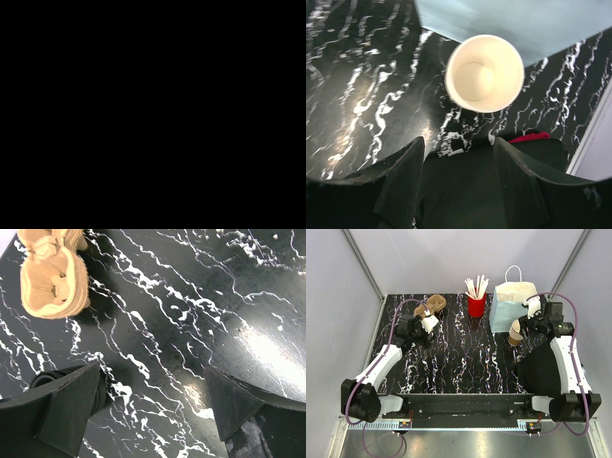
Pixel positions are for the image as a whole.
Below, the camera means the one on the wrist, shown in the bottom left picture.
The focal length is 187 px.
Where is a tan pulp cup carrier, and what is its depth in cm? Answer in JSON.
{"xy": [53, 272], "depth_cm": 31.9}
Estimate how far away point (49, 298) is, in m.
0.32
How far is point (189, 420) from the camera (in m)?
0.29
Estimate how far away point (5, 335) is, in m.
0.41
